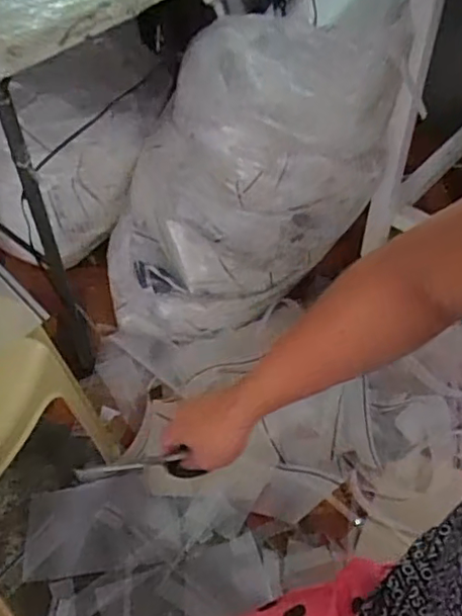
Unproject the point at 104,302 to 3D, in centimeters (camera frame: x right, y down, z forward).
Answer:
(-33.0, -1.2, 158.3)

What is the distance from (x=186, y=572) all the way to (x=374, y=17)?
3.228 ft

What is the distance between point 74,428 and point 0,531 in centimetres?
23.0

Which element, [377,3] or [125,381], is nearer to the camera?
[377,3]

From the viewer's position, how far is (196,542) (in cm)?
108.5

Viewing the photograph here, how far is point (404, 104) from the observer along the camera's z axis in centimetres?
109.7

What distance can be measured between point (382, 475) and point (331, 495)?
0.361ft

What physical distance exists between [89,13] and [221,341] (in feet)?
2.43

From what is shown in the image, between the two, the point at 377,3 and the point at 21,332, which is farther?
the point at 377,3

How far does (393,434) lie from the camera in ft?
3.95

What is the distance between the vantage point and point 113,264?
1.38 metres

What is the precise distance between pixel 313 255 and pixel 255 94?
1.246 feet

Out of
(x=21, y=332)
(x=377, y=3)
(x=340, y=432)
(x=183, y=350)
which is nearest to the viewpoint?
(x=21, y=332)

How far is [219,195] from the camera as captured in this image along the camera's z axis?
112.7 cm

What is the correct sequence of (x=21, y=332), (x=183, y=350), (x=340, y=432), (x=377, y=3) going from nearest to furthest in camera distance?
(x=21, y=332) < (x=377, y=3) < (x=340, y=432) < (x=183, y=350)

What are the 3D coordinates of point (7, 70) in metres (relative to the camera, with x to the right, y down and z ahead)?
(-0.281, -0.297, 0.778)

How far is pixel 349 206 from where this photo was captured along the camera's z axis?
3.892ft

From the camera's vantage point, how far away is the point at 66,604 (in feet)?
3.33

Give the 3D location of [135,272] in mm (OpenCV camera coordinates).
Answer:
(-201, -73, 1288)

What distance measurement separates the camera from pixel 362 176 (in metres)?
1.15

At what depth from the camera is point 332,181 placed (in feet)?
3.65

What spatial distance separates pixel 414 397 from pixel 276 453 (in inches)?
11.95

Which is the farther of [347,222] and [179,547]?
[347,222]
